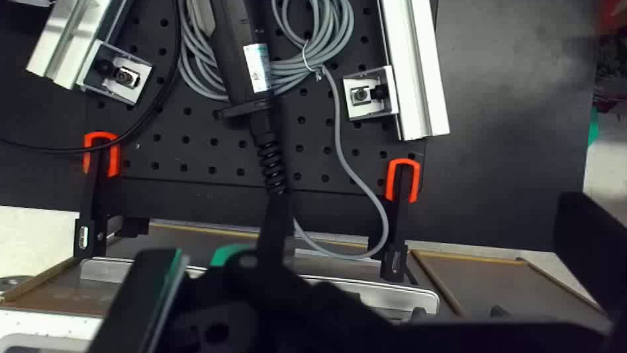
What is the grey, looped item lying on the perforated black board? A coiled cable
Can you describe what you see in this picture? I see a perforated black board with a coiled grey cable, a black device with a cord, metal rails with brackets, and two black clamps with orange-red tips, with blurry dark parts in the foreground.
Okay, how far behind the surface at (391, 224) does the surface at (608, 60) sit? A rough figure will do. About 46 centimeters.
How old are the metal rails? I can't tell how old the rails are from this photo.
